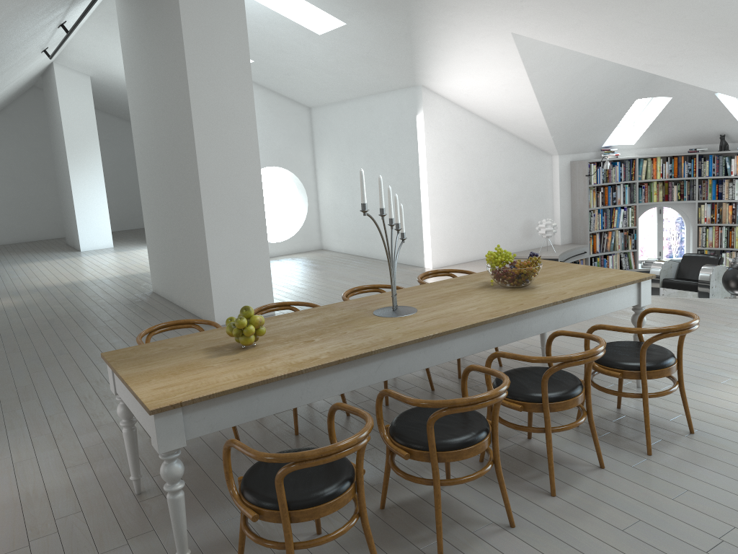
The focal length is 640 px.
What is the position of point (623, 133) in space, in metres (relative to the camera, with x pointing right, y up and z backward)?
(4.23, 2.07, -10.61)

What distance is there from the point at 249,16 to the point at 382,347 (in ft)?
20.9

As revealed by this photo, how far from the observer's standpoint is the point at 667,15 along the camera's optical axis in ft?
18.2

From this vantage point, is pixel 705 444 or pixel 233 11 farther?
pixel 233 11

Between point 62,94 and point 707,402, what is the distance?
1393 cm

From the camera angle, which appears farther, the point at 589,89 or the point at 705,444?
the point at 589,89

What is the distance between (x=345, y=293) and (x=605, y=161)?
6733 mm

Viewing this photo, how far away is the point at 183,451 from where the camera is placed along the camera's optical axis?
3.96 m

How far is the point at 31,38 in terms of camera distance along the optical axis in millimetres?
7199

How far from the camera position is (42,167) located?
687 inches

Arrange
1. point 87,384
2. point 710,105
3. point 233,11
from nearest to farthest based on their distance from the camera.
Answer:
point 87,384, point 233,11, point 710,105

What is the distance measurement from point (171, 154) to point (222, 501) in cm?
496

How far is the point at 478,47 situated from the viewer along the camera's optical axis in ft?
23.7

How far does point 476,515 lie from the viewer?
120 inches

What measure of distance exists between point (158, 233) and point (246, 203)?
6.72 feet

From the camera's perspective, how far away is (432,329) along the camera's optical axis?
11.1 ft

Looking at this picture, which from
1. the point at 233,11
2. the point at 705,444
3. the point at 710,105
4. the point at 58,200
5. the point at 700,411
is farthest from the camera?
the point at 58,200

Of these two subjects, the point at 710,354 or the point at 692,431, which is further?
the point at 710,354

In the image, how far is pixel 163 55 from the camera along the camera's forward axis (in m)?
7.09

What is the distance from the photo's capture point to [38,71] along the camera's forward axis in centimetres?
1346

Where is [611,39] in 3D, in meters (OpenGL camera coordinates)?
(2.36, 2.12, -6.22)

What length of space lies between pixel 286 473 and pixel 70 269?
10945 millimetres

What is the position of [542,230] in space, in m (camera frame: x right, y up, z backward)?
(2.69, 0.42, -9.90)
